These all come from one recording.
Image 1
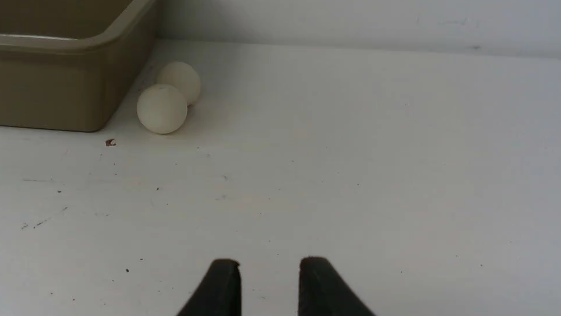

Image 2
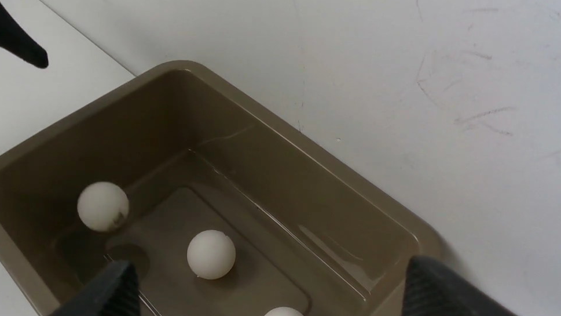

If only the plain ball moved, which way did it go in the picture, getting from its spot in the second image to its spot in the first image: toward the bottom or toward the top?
Toward the top
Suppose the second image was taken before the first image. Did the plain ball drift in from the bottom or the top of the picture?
The bottom
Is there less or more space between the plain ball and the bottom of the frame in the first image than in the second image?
More
